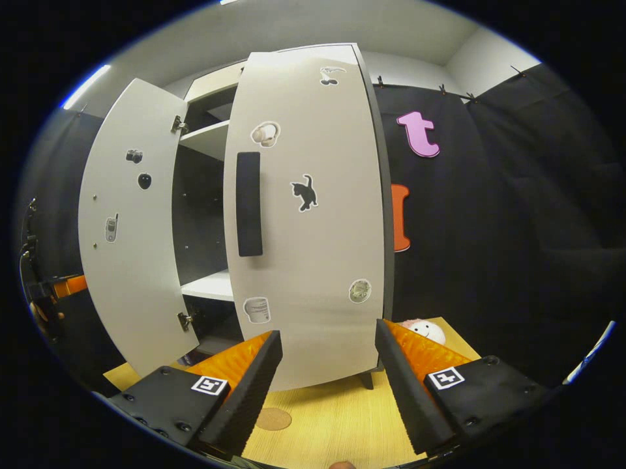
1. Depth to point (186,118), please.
44.3 cm
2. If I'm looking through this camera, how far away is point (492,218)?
76.9 cm
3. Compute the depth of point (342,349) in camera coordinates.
36.0 cm
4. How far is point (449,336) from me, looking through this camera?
62.6 cm
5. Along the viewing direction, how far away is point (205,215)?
56.9 cm
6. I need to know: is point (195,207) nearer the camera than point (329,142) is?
No
